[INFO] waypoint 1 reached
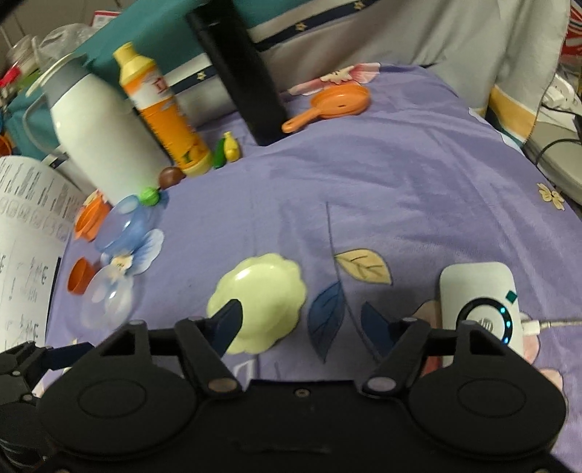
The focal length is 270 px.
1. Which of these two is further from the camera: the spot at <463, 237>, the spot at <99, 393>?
Checking the spot at <463, 237> against the spot at <99, 393>, the farther from the camera turns out to be the spot at <463, 237>.
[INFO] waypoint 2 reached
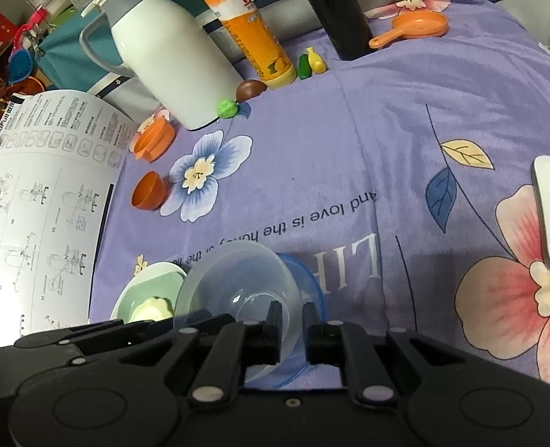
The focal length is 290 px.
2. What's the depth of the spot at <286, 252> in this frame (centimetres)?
From the lens, the spot at <286, 252> is about 26.7 centimeters away.
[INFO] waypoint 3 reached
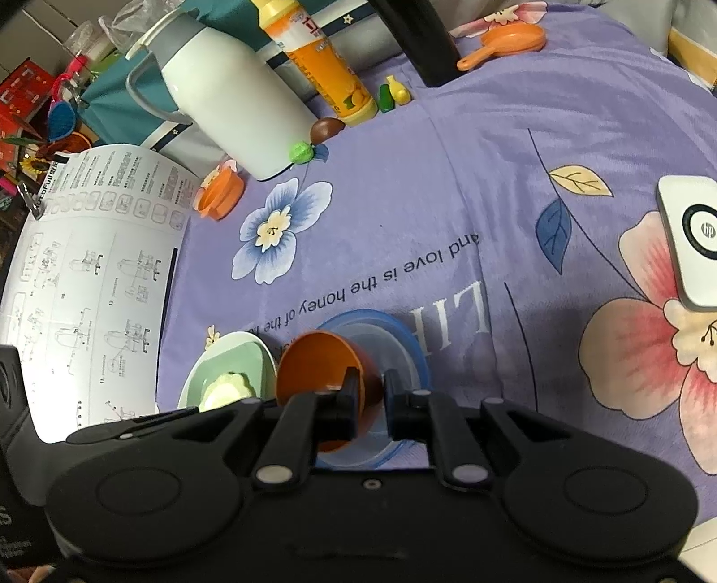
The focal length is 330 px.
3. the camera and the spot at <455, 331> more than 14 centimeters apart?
Yes.
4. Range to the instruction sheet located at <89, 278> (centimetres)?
The distance between the lens and the instruction sheet located at <89, 278> is 43.9 centimeters.
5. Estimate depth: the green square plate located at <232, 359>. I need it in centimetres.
From the viewpoint of this photo, the green square plate located at <232, 359> is 32.0 centimeters away.
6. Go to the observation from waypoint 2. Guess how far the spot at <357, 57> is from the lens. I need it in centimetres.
The camera sees the spot at <357, 57> at a depth of 37.2 centimeters.
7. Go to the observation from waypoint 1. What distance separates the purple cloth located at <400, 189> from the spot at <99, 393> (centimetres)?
The real-world distance between the purple cloth located at <400, 189> and the spot at <99, 393> is approximately 26.8 centimeters.
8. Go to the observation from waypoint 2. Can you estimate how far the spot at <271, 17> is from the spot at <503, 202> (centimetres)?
The real-world distance between the spot at <503, 202> and the spot at <271, 17> is approximately 46.6 centimeters.
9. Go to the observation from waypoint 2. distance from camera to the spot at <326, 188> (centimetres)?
Along the camera's viewing axis, the spot at <326, 188> is 28.1 centimeters out.
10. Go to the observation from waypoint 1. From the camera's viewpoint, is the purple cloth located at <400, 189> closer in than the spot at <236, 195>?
Yes.
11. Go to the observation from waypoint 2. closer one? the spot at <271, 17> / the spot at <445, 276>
Weighing the spot at <271, 17> against the spot at <445, 276> for camera distance, the nearer is the spot at <445, 276>.
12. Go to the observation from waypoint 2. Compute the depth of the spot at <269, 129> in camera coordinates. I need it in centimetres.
The spot at <269, 129> appears at a camera distance of 38.2 centimeters.
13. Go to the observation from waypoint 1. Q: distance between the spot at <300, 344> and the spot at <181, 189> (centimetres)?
Taking depth into account, the spot at <300, 344> and the spot at <181, 189> are 31.6 centimeters apart.
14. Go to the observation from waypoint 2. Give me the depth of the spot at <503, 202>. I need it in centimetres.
The range from the camera to the spot at <503, 202> is 17.8 centimeters.
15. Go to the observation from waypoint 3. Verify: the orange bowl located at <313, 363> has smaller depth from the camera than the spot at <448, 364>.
Yes.
